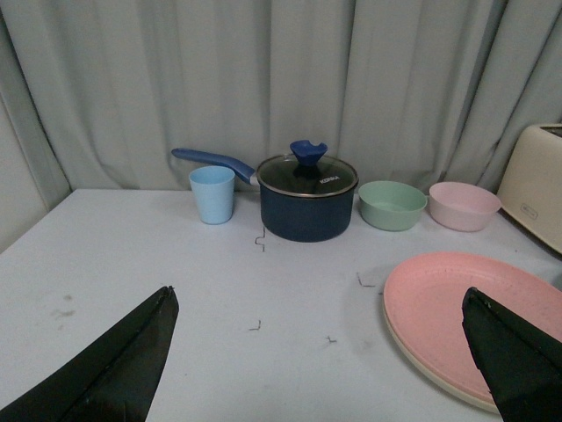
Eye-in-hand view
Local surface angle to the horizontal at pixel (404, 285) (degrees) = 35°
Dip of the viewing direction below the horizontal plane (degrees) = 30°
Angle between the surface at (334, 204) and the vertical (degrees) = 6°
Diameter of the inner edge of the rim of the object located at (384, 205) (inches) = 4.2 inches
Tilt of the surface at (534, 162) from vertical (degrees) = 2°
